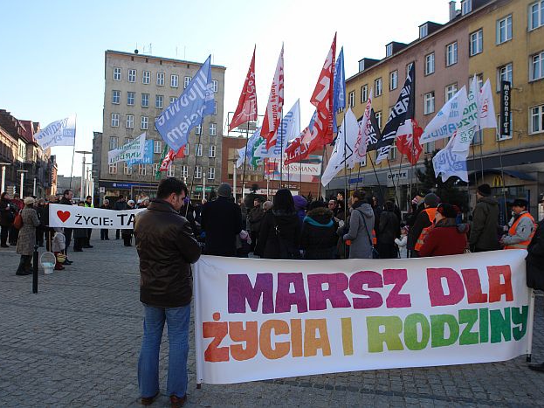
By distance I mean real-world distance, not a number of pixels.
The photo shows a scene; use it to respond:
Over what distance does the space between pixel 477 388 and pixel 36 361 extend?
15.1ft

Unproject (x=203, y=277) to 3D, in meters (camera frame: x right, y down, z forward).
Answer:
(-0.65, 0.69, 4.43)

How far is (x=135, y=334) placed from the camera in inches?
245

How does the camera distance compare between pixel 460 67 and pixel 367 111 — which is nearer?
pixel 367 111

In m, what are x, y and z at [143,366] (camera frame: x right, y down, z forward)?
(-1.11, 1.41, 4.05)

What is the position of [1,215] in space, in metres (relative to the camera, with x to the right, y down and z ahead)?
(-9.19, 0.39, 15.81)

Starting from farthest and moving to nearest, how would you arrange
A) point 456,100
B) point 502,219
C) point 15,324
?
point 502,219 > point 456,100 > point 15,324

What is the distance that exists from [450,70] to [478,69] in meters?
3.03

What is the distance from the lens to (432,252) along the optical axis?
6.05 metres

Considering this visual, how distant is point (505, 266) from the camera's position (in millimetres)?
5264

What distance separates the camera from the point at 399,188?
38557 mm

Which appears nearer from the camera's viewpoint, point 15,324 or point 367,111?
point 15,324

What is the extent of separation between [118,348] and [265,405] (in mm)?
2334

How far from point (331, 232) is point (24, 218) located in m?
6.78

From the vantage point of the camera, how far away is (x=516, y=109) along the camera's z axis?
1083 inches

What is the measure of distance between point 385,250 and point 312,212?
3461mm

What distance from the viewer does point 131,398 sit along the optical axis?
421 centimetres

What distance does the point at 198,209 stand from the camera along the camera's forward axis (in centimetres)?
1555

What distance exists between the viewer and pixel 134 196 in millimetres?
64490

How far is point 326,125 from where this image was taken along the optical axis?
38.4ft

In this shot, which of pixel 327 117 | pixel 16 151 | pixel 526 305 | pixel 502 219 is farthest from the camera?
pixel 16 151

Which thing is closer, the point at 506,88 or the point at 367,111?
the point at 367,111

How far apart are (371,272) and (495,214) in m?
4.61
